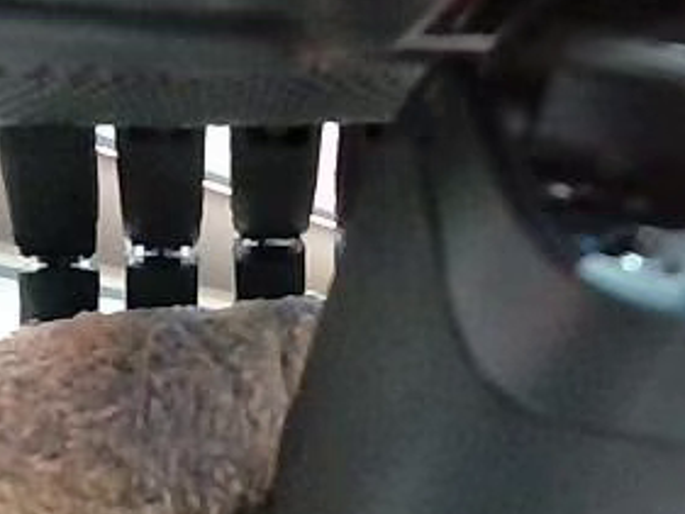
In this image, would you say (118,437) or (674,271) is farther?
(118,437)

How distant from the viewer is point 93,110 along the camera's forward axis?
8.2 centimetres

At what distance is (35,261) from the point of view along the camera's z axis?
0.130m

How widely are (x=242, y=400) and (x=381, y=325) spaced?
34 mm

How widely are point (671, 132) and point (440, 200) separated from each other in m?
0.019

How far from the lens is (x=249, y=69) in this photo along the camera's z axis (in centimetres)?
7.1

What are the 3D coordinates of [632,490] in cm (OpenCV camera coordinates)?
(2.6, 2.1, 7.1)

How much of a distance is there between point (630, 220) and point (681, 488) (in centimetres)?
2.6

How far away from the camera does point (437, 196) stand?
6.5cm

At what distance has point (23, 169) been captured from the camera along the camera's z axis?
0.112m

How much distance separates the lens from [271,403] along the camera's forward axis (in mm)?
99

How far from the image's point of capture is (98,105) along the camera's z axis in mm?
81

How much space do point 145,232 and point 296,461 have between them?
0.077 metres

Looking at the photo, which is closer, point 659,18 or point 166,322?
point 659,18

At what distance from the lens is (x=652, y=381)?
6.4 centimetres

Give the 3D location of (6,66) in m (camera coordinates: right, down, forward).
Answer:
(-0.032, -0.018, 0.068)

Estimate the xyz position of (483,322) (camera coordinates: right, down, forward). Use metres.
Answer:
(0.012, 0.006, 0.066)

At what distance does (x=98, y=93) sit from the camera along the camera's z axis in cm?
7.7
